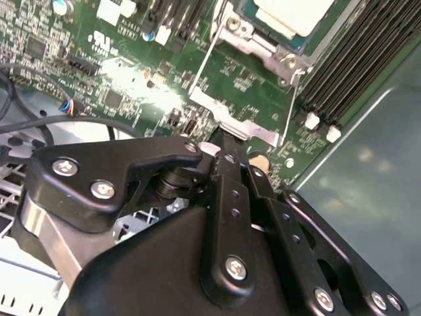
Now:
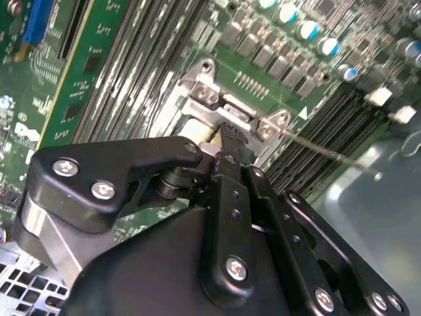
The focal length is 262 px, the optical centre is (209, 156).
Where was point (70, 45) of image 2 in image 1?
out of view
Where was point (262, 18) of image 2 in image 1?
out of view
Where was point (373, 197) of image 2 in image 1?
out of view
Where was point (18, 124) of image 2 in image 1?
out of view
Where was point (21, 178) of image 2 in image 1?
[89, 38]
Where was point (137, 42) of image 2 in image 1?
out of view
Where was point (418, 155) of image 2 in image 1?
out of view
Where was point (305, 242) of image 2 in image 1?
on the gripper
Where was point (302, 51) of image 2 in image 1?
out of view
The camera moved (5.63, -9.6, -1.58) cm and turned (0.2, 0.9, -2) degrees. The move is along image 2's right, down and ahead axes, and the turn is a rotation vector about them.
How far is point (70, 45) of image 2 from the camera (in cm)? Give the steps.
Same point in image 1: out of view, so can't triangulate
Depth ~ 13.3 cm
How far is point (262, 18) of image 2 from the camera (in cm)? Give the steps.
Same point in image 1: out of view, so can't triangulate
Depth ~ 13.5 cm
